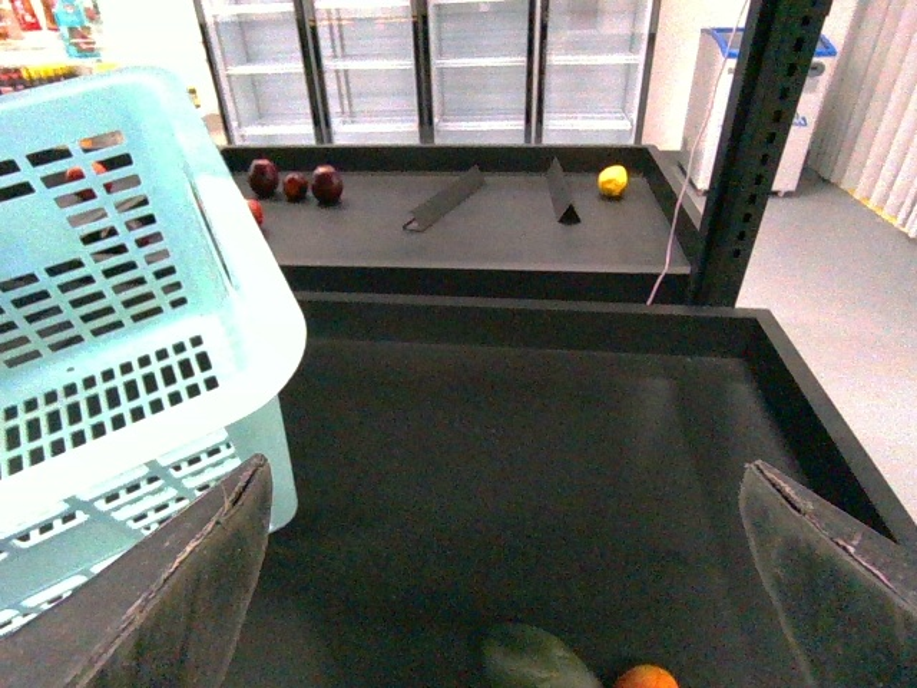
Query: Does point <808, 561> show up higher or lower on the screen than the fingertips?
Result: Lower.
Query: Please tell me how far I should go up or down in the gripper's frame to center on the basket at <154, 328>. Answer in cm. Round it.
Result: 14 cm down.
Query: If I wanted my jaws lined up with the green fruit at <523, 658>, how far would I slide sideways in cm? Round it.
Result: 4 cm right.
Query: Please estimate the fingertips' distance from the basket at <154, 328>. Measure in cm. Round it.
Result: 42 cm.
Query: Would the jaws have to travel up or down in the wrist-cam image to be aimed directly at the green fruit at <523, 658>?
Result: Down.
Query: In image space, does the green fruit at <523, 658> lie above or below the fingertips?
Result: Below.
